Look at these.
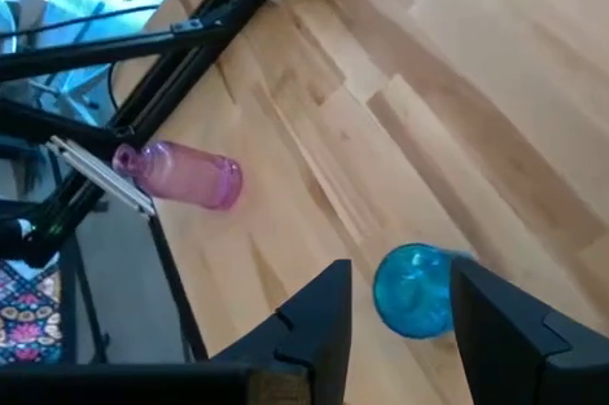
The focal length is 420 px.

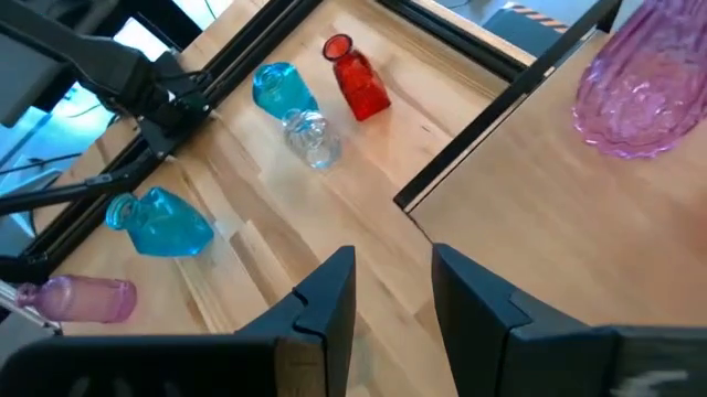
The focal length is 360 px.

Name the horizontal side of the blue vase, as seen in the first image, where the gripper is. left
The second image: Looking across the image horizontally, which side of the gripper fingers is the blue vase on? left
